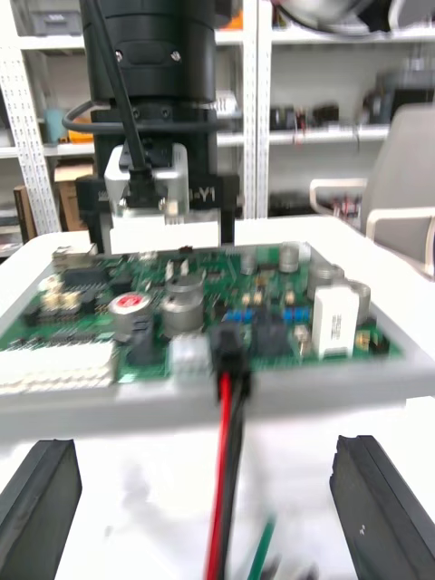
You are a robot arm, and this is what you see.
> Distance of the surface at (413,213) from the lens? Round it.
It's roughly 103cm from the lens.
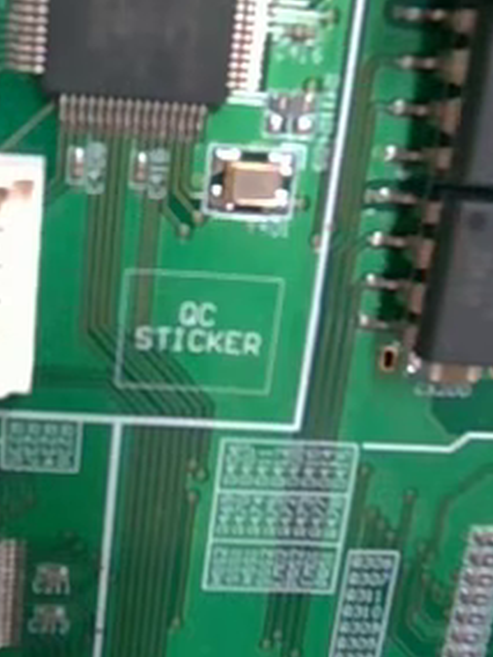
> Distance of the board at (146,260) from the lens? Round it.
It's roughly 5cm from the lens.
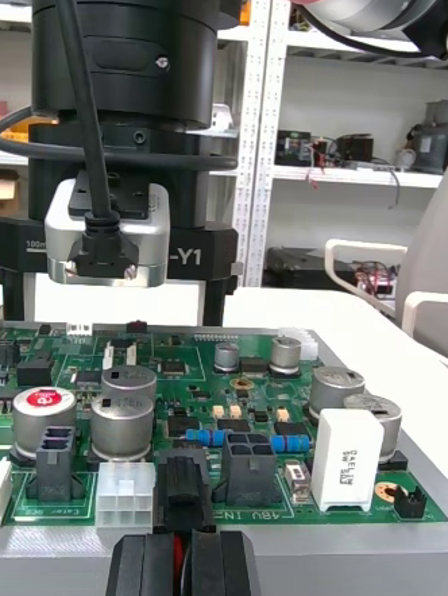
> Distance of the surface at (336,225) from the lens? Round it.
It's roughly 275cm from the lens.
